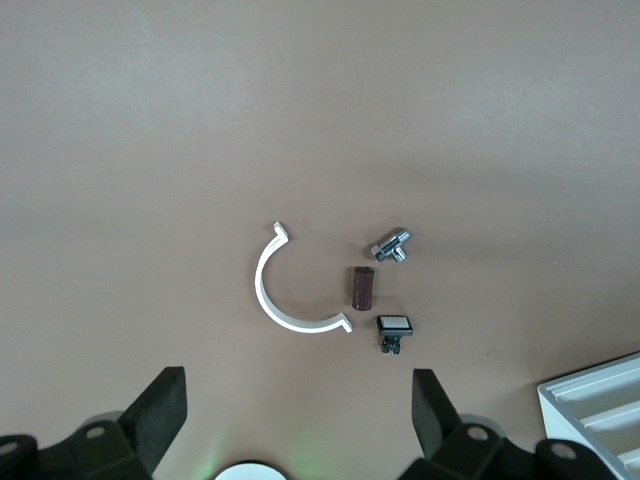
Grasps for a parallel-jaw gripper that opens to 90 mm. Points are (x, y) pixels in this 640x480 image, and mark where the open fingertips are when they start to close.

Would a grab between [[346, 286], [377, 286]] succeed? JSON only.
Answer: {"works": true}

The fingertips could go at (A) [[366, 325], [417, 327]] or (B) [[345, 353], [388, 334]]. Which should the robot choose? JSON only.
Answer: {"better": "A", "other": "finger_hits_object"}

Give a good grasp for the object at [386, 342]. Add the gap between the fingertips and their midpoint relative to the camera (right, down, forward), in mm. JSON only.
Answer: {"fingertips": [[371, 341], [415, 323]], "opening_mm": 75, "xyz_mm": [112, 140, 615]}

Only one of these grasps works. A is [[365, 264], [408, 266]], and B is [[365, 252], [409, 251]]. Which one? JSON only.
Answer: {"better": "B", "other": "misses"}

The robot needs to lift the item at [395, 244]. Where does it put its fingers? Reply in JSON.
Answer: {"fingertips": [[383, 231], [402, 264]]}

